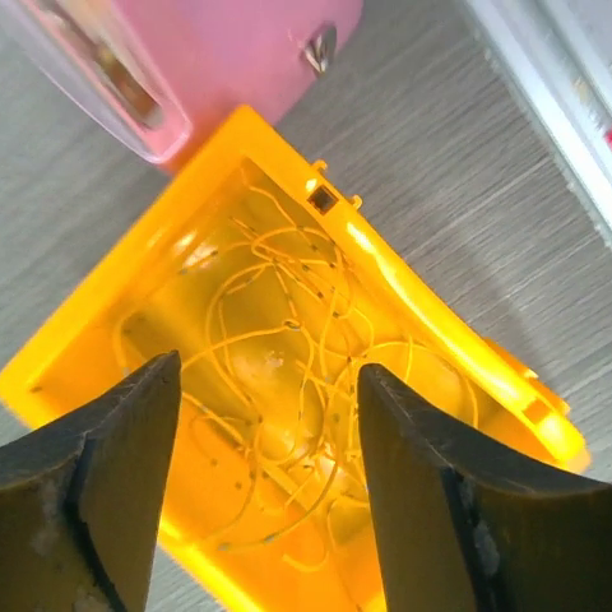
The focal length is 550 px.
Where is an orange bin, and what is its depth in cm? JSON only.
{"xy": [253, 279], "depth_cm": 23.7}
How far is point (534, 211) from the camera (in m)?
0.226
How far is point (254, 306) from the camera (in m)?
0.240
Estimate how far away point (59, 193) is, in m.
0.240
